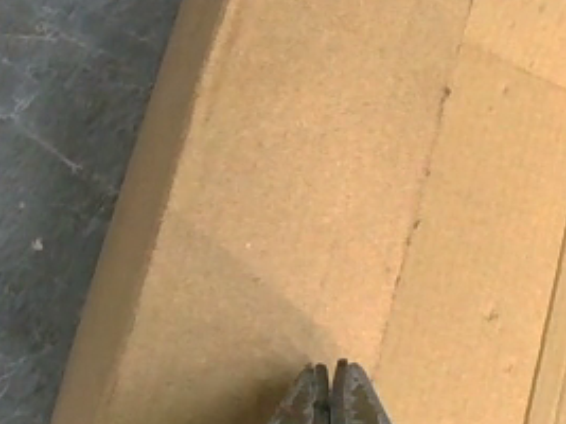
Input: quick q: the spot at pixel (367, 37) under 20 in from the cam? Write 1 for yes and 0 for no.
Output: 1
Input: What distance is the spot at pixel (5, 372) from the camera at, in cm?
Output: The spot at pixel (5, 372) sits about 21.4 cm away.
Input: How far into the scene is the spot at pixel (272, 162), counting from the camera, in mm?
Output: Estimated at 151 mm.
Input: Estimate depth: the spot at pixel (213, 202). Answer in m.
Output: Its depth is about 0.146 m.
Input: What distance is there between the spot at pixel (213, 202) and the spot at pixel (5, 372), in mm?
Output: Approximately 100 mm.
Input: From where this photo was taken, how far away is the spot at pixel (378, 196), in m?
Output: 0.158 m.
